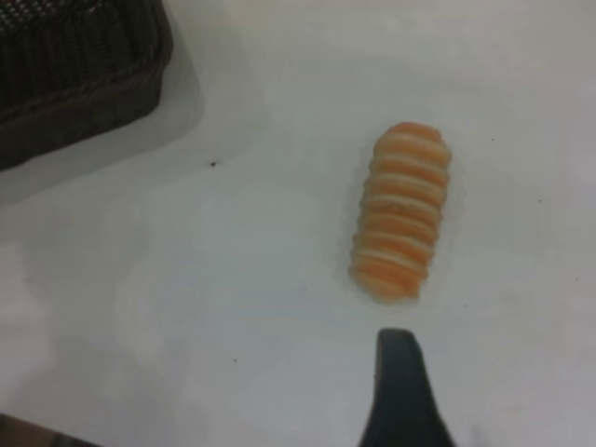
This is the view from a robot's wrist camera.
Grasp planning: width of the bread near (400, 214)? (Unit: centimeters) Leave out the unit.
6.3

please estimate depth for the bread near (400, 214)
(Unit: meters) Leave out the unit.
0.420

